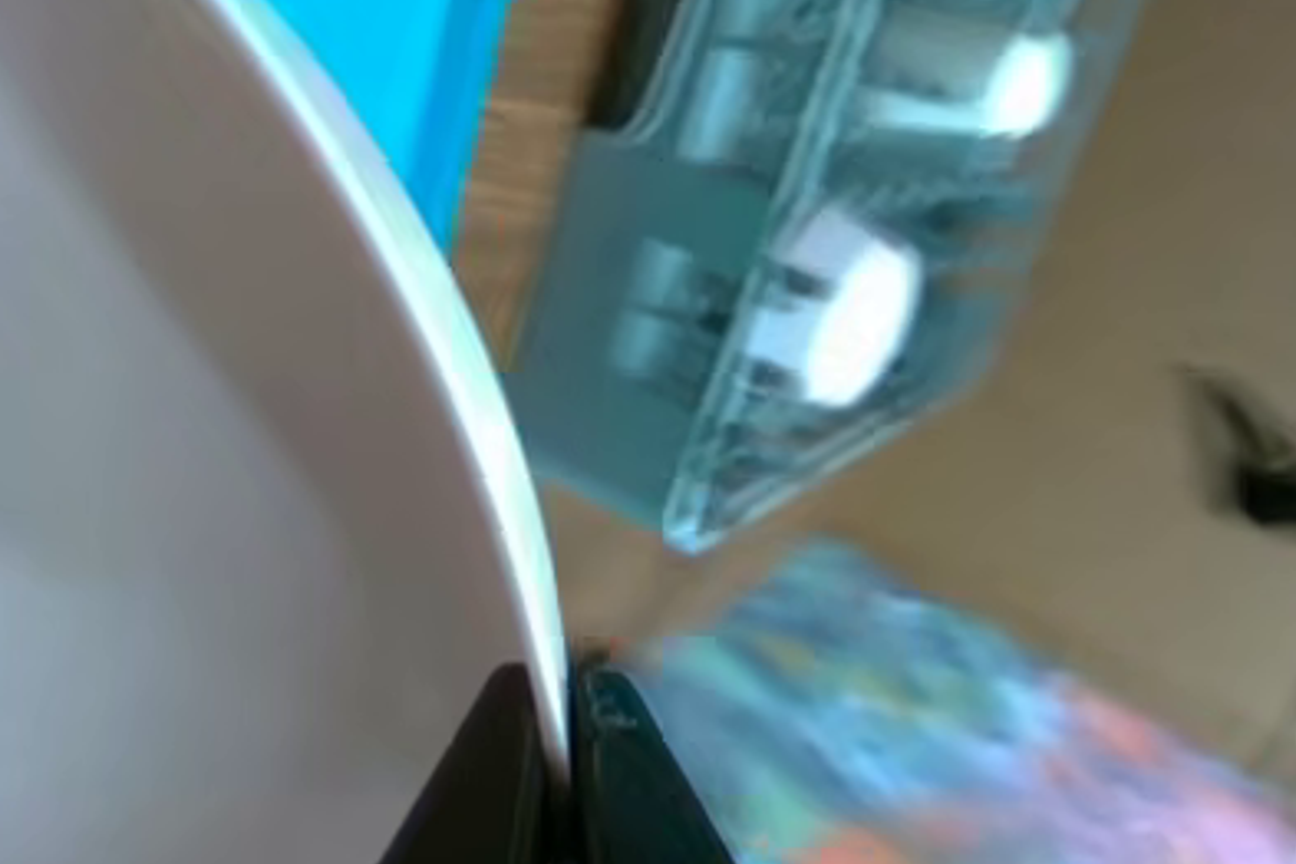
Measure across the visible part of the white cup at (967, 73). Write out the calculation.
Physical size: about 6.0 cm
Edge pixels: (956, 132), (977, 22)
Size in pixels = sqrt((977 - 956)^2 + (132 - 22)^2) = 112 px
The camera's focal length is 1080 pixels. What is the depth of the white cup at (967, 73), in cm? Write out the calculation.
Depth = focal length * physical size / size in pixels = 1080 * 6.0 / 112 = 57.9 cm
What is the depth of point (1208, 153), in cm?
86.1
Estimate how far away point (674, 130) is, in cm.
44.7
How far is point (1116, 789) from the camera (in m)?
0.905
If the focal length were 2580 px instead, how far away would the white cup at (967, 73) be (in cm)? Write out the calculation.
Depth = focal length * physical size / size in pixels = 2580 * 6.0 / 112 = 138.2 cm
